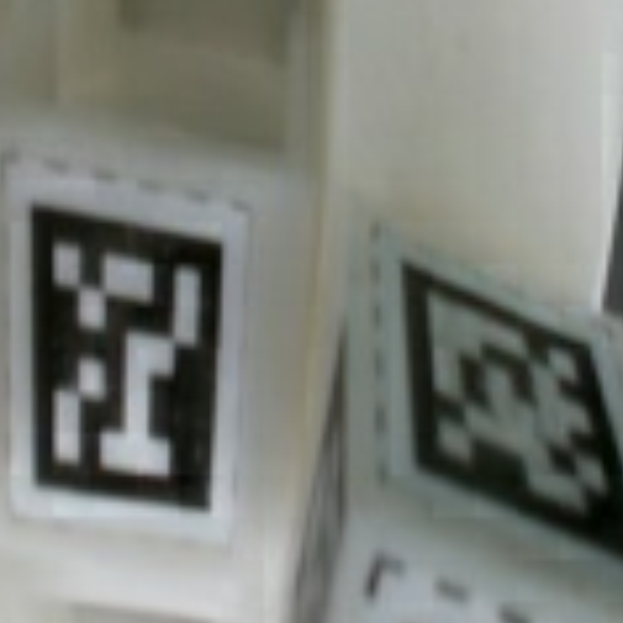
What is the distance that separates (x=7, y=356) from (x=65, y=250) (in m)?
0.012

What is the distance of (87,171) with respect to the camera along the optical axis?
0.321ft

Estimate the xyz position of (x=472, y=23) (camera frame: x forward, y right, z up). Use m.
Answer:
(0.091, 0.018, 0.018)

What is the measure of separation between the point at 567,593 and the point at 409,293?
1.08 inches

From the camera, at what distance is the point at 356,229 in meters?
0.094

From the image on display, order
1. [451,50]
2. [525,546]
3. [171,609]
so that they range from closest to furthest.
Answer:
[525,546] → [451,50] → [171,609]

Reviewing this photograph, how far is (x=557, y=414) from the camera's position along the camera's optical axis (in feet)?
0.272

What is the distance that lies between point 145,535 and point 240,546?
0.012 m

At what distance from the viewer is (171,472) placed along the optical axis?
0.358ft

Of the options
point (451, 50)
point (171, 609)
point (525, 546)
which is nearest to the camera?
point (525, 546)

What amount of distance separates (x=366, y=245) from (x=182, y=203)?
2.3 centimetres

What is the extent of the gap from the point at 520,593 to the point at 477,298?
0.091 ft

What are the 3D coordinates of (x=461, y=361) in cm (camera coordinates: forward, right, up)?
(8.4, 1.5, -0.3)

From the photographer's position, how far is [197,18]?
18.8cm

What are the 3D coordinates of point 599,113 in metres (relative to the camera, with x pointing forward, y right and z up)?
(0.093, 0.033, 0.013)

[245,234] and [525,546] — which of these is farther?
[245,234]

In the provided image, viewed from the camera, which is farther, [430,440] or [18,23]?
[18,23]

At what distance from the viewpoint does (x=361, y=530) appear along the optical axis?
0.068 m

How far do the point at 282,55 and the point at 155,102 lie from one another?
2.9 cm

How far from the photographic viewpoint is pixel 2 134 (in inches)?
3.82

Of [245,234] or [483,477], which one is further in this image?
[245,234]

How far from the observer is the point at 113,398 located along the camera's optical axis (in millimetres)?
106

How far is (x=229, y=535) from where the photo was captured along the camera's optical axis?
0.366 feet
